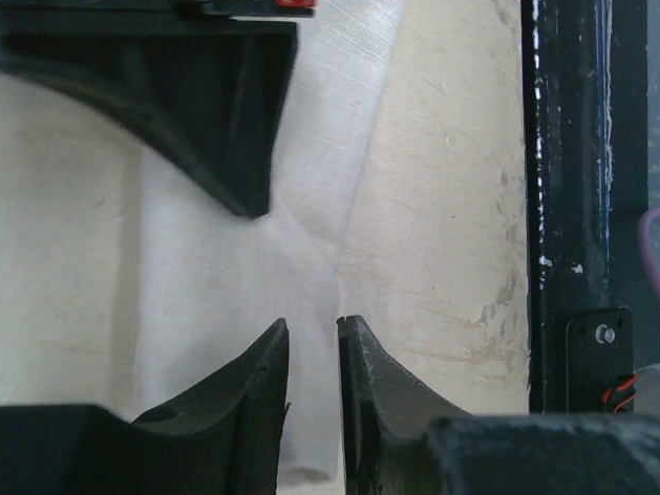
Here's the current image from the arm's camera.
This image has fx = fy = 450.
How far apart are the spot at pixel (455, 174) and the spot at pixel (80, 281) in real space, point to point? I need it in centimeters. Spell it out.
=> Twenty centimetres.
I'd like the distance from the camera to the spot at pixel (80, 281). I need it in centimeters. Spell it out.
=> Nineteen centimetres.
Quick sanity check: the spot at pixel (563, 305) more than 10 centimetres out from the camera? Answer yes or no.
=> Yes.
